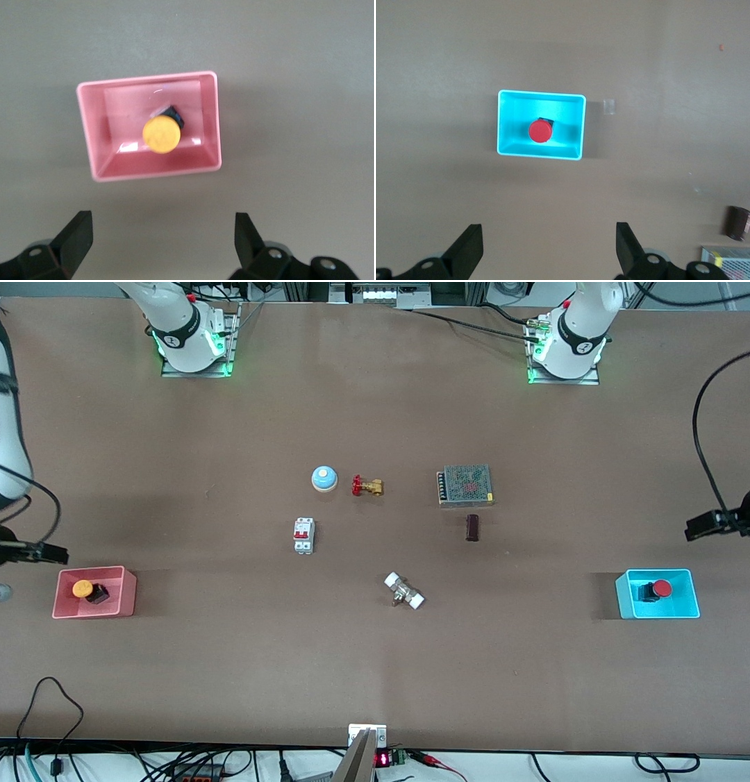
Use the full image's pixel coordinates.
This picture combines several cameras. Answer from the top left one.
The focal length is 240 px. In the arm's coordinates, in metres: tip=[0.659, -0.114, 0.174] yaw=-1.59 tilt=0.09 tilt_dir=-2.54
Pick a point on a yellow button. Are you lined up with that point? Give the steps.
Yellow button: pixel (161, 135)
Going straight down, the gripper lands at: (166, 154)
Offset right in the image: about -0.004 m
Offset up in the image: about 0.038 m
Image right, in the arm's axes = (cos(yaw), sin(yaw)) = (cos(-1.59), sin(-1.59)) = (-0.019, -1.000)
Image up, in the arm's axes = (-sin(yaw), cos(yaw)) = (1.000, -0.019)
Move = offset right * image right + offset up * image up = -0.004 * (-0.019, -1.000) + 0.038 * (1.000, -0.019) = (0.038, 0.003) m
New position = tip + move = (0.659, -0.114) + (0.038, 0.003) = (0.697, -0.111) m
Length of the move = sqrt(0.038^2 + 0.003^2) = 0.038 m
Lined up (within 0.02 m)? 0.038 >= 0.02, so no
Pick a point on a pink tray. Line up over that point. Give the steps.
Pink tray: pixel (124, 157)
Going straight down, the gripper lands at: (166, 154)
Offset right in the image: about -0.056 m
Offset up in the image: about -0.006 m
Image right, in the arm's axes = (cos(yaw), sin(yaw)) = (cos(-1.59), sin(-1.59)) = (-0.019, -1.000)
Image up, in the arm's axes = (-sin(yaw), cos(yaw)) = (1.000, -0.019)
Move = offset right * image right + offset up * image up = -0.056 * (-0.019, -1.000) + (-0.006) * (1.000, -0.019) = (-0.005, 0.056) m
New position = tip + move = (0.659, -0.114) + (-0.005, 0.056) = (0.654, -0.058) m
Length of the move = sqrt((-0.005)^2 + 0.056^2) = 0.056 m
Lined up before moving (within 0.02 m)? 0.056 >= 0.02, so no
